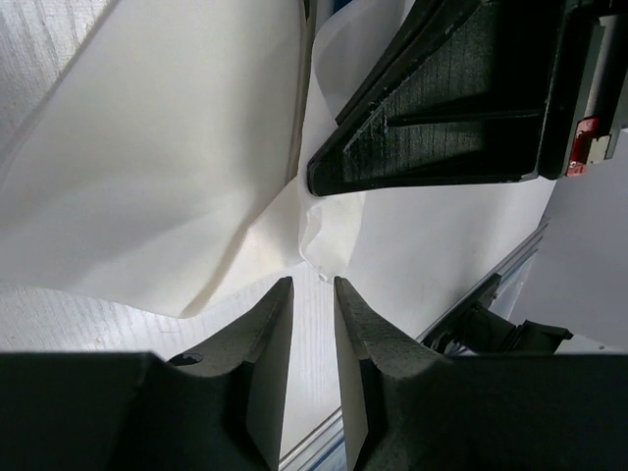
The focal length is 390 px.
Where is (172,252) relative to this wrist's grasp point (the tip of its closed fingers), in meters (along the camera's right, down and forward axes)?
(-0.059, -0.012, 0.012)

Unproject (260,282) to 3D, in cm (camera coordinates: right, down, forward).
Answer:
(-3.0, 2.2, 21.1)

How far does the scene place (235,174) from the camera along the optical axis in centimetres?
16.6

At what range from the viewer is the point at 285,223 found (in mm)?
202

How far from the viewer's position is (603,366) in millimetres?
33

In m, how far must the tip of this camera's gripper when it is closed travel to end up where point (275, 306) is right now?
0.04

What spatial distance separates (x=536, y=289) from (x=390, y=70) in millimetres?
769

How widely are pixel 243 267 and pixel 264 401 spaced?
128 millimetres

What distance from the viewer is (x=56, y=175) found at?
118 millimetres

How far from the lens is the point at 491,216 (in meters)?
0.45

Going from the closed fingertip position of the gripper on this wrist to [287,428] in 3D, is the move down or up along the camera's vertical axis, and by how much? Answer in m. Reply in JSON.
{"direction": "down", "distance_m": 0.138}

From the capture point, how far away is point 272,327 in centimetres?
9.4

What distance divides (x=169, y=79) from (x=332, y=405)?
1.060ft

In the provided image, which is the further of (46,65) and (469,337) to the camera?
(469,337)

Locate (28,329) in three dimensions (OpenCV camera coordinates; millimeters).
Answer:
(-101, 31, 133)

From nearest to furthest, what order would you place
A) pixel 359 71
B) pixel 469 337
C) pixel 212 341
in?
pixel 212 341 < pixel 359 71 < pixel 469 337

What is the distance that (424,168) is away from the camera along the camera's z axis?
0.460 ft

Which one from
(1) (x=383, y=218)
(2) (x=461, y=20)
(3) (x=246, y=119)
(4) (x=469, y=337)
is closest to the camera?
(2) (x=461, y=20)

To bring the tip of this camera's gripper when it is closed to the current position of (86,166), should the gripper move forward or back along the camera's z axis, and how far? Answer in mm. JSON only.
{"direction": "back", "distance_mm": 27}

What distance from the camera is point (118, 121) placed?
12.4 centimetres

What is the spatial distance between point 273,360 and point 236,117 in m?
0.10

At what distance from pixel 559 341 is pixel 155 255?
18.49 inches

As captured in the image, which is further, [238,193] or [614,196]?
[614,196]

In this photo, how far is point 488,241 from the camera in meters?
0.49

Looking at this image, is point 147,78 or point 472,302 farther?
point 472,302

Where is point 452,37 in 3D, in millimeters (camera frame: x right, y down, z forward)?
(42, -63, 117)

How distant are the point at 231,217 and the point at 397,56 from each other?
0.10m
